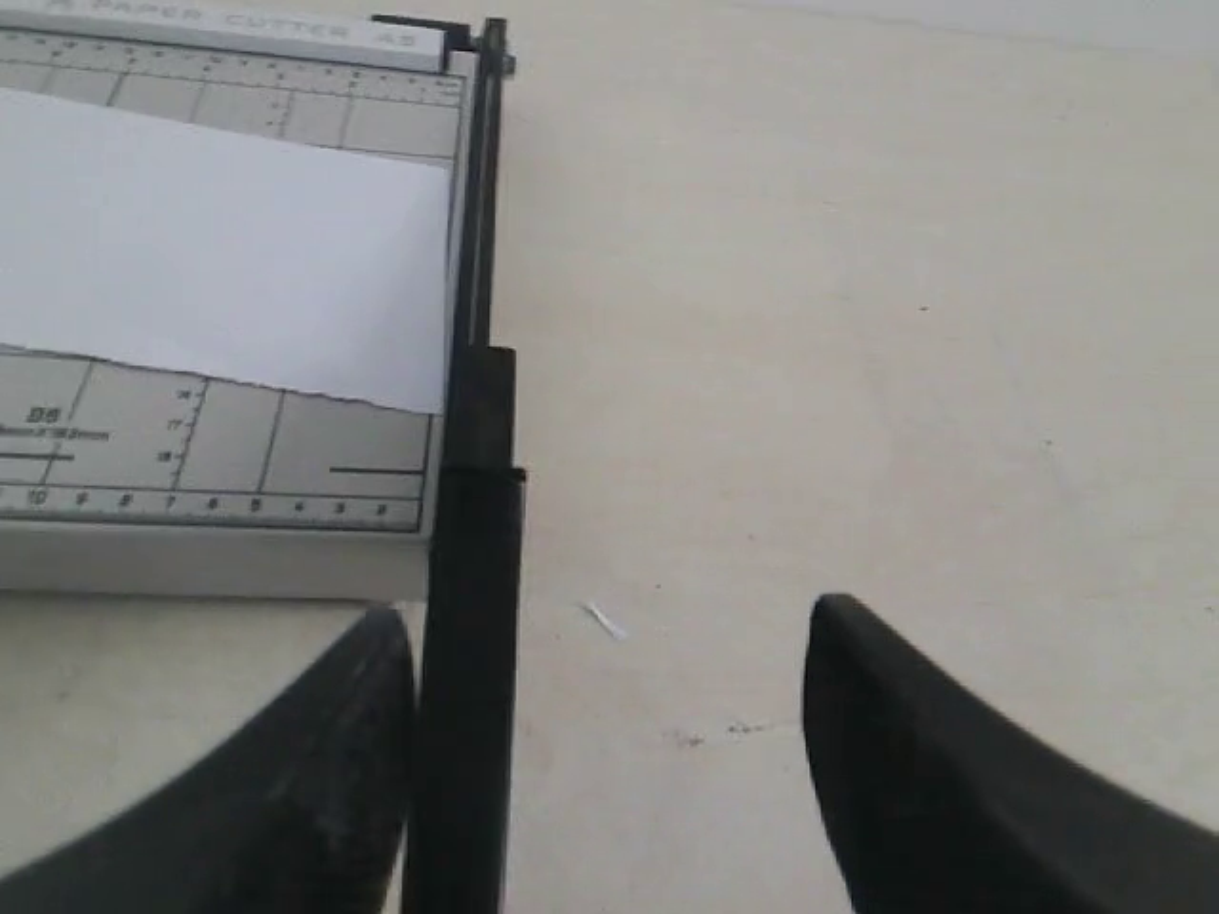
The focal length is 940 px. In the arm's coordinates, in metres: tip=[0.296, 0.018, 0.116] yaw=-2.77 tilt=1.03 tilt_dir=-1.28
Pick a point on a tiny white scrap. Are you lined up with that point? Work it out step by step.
Tiny white scrap: at (604, 621)
Going straight down, the gripper lands at: (523, 906)
Offset right in the picture ≈ 0.019 m
Offset up in the picture ≈ 0.075 m
Picture right, in the arm's axes = (cos(yaw), sin(yaw)) = (cos(-2.77), sin(-2.77)) = (-0.932, -0.363)
Picture up, in the arm's axes = (-sin(yaw), cos(yaw)) = (0.363, -0.932)
Move = offset right × picture right + offset up × picture up = 0.019 × (-0.932, -0.363) + 0.075 × (0.363, -0.932) = (0.010, -0.077) m
New position = tip + move = (0.296, 0.018) + (0.010, -0.077) = (0.306, -0.059) m
Length of the move = √(0.010² + (-0.077)²) = 0.078 m
Lined up (within 0.02 m)? 0.078 ≥ 0.02, so no
